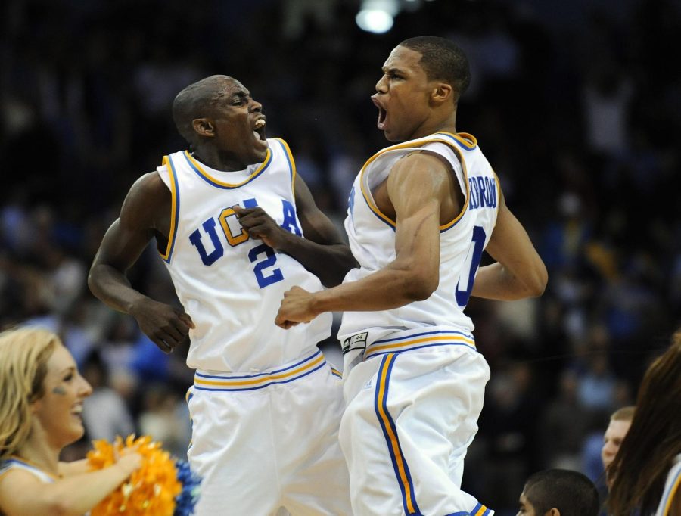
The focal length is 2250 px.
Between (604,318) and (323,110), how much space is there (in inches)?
182

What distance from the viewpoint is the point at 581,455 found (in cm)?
1911

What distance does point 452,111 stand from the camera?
920cm

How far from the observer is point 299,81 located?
25.7 m

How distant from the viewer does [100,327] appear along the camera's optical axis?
21.8 meters

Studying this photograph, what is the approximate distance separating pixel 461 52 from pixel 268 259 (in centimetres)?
122

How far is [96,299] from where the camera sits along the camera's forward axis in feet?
73.7

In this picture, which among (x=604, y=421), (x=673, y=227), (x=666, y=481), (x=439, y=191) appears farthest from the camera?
(x=673, y=227)

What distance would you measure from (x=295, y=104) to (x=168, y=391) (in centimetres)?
558

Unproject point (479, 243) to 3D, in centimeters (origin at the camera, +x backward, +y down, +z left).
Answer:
(-908, -6, -56)

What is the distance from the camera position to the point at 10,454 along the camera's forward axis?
7.33 metres

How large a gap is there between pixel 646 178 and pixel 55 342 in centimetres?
1823

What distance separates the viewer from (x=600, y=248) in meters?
23.5

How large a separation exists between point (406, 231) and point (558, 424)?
11.5 metres

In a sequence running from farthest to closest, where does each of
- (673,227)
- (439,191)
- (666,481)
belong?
(673,227)
(439,191)
(666,481)

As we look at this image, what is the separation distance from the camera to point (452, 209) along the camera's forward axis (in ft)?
28.1

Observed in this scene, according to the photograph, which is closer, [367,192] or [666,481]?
[666,481]

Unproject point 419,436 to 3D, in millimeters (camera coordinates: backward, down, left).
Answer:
(-8258, 656, -290)

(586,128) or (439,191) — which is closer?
(439,191)

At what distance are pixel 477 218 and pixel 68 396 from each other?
6.82 ft

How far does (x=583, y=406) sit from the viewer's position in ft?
64.7

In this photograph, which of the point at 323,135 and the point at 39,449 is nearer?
the point at 39,449

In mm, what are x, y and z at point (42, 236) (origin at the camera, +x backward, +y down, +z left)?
(-23031, -220, 3042)
